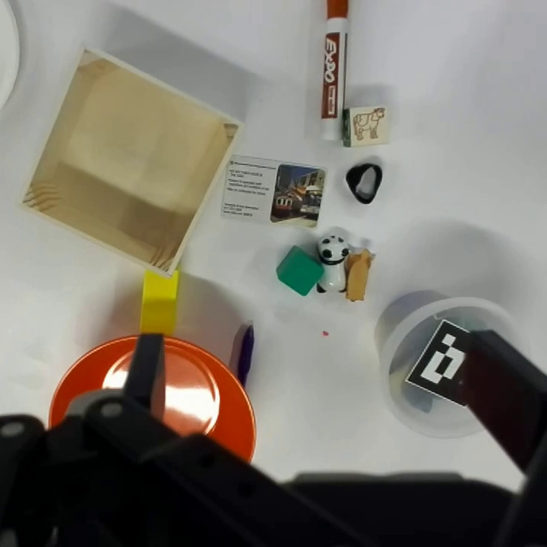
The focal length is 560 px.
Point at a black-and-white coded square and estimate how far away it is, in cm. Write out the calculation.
Location: (436, 374)
Endpoints: (435, 394), (465, 329)
Size in the image = √((465 − 435)² + (394 − 329)²) = 72 px
Physical size ≈ 5.8 cm
Depth = focal length × physical size / size in the image = 560 × 5.8 / 72 = 45.1 cm
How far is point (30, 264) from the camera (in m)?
0.510
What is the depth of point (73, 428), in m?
0.115
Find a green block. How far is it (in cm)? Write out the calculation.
Location: (301, 268)
Endpoints: (282, 259), (317, 283)
Size in the image = √((317 − 282)² + (283 − 259)²) = 42 px
Physical size ≈ 3.6 cm
Depth = focal length × physical size / size in the image = 560 × 3.6 / 42 = 48.0 cm
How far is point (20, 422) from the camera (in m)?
0.108
